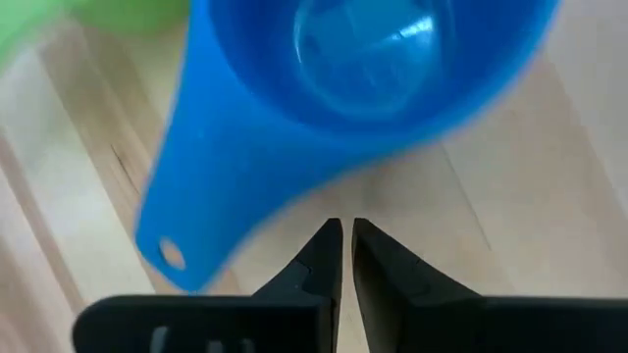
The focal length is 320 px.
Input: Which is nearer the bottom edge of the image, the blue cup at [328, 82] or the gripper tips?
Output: the gripper tips
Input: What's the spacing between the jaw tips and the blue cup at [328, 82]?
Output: 53 millimetres
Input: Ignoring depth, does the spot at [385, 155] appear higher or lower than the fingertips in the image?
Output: higher
